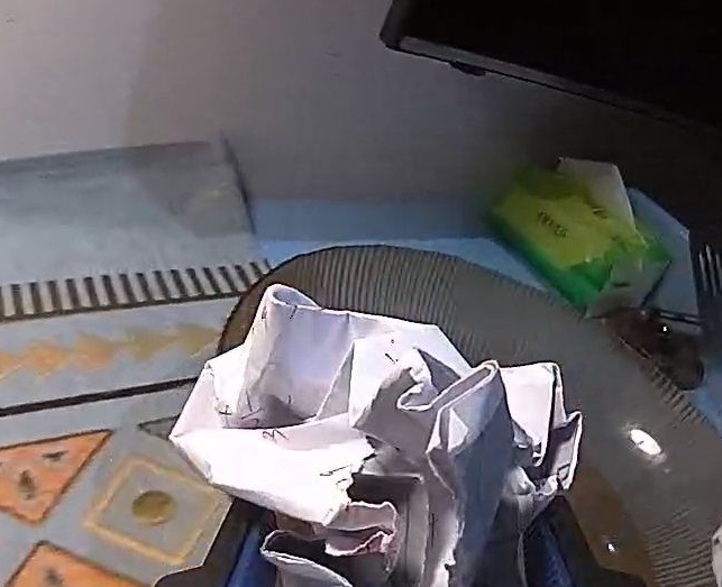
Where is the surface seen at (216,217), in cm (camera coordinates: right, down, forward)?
(-9.3, -5.0, 43.8)

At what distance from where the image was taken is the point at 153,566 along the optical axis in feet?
0.795

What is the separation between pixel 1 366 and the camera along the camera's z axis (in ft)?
0.956

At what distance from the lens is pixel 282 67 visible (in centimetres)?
43.3

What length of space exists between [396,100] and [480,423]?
0.433 meters

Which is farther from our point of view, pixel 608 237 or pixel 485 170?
pixel 485 170

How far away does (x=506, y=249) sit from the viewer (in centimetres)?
57.5

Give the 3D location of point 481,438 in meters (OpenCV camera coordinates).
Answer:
(0.017, 0.021, 0.097)

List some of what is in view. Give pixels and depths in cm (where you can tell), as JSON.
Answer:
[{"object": "crumpled white paper ball", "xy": [380, 441], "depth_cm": 10.1}, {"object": "ribbed amber glass bowl", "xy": [638, 374]}]

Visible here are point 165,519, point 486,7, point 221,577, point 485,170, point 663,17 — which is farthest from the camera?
point 485,170

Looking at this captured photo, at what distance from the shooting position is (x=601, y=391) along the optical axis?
1.185 ft

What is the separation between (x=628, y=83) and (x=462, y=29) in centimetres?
16.0

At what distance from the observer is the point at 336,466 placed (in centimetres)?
9.9

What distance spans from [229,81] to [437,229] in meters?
0.215

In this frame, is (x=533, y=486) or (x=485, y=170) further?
(x=485, y=170)

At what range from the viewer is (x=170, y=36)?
0.381 metres

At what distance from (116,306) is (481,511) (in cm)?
29.5

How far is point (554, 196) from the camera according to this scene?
1.845ft
